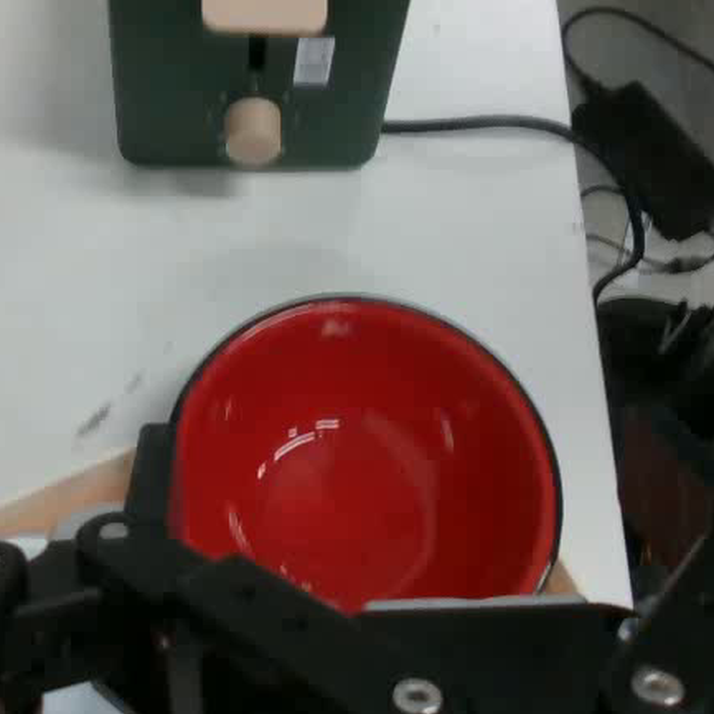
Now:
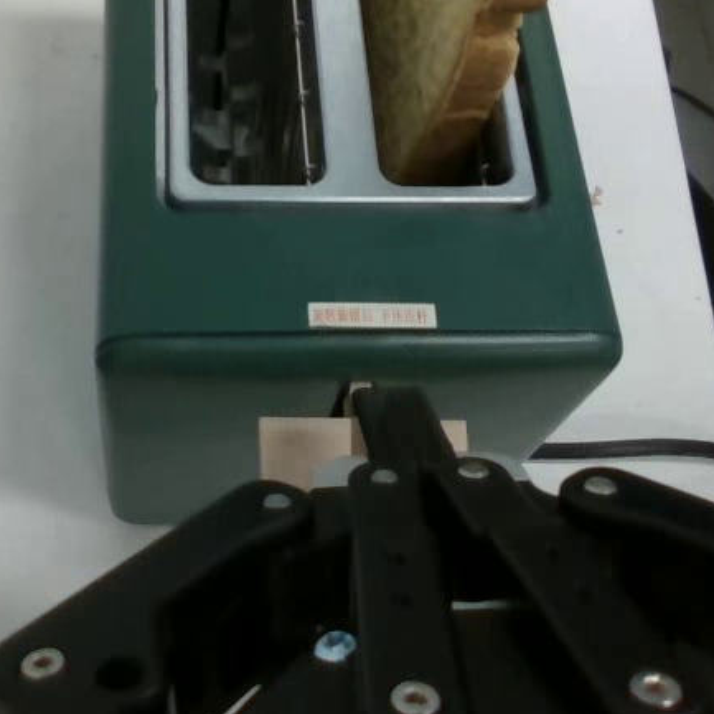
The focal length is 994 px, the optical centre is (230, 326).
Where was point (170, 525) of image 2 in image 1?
[160, 166]
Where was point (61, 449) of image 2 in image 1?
[84, 123]
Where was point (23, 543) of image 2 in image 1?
[59, 176]
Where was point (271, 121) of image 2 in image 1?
out of view
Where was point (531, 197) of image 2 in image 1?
out of view
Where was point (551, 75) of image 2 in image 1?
out of view
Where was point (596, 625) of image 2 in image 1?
on the gripper
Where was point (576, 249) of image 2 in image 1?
out of view
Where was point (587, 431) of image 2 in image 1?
[459, 115]
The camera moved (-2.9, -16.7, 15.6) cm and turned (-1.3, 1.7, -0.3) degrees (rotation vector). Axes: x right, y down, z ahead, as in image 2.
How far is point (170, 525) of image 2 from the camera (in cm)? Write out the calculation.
Same point in image 1: (160, 166)
Lens distortion: small
Without the rotation = (160, 166) rotated by (1.3, -1.7, 0.3) degrees = (131, 142)
Disparity in y = 142 − 525 = -383 px
Pixels from centre = 142 − 326 = -184 px
Depth = (focal length × move down − pixels from centre × move ahead) ÷ disparity = (994 × (-16.7) − (-184) × 15.6) ÷ (-383) = (-16599.8 − (-2870.4)) ÷ (-383) = -13729.4 ÷ (-383) = 35.8 cm
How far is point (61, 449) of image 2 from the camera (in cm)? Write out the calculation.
Same point in image 1: (84, 123)
Lens distortion: small
Without the rotation = (84, 123) rotated by (1.3, -1.7, 0.3) degrees = (54, 98)
Disparity in y = 98 − 449 = -351 px
Pixels from centre = 98 − 326 = -228 px
Depth = (focal length × move down − pixels from centre × move ahead) ÷ disparity = (994 × (-16.7) − (-228) × 15.6) ÷ (-351) = (-16599.8 − (-3556.8)) ÷ (-351) = -13043 ÷ (-351) = 37.2 cm
